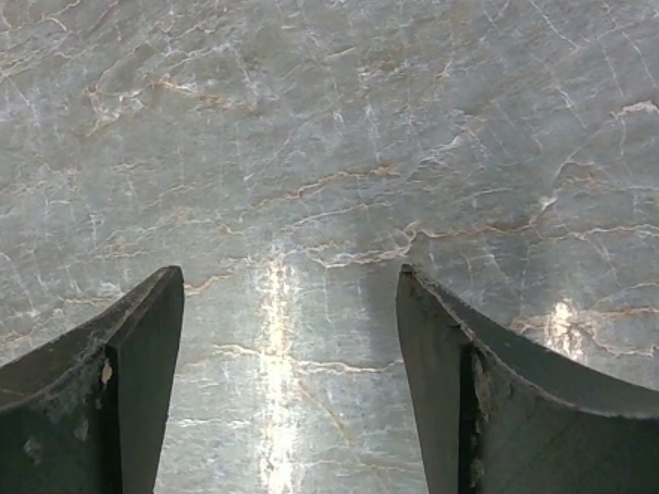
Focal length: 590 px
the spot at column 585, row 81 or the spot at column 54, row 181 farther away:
The spot at column 54, row 181
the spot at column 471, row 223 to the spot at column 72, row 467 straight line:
16.4 centimeters
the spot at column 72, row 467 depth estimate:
7.5 centimeters
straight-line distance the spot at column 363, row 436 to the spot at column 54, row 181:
17.4 centimeters
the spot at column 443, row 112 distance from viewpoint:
21.5 centimeters
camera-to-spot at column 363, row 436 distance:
21.8 centimeters
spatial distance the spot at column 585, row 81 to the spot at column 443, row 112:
4.9 centimeters
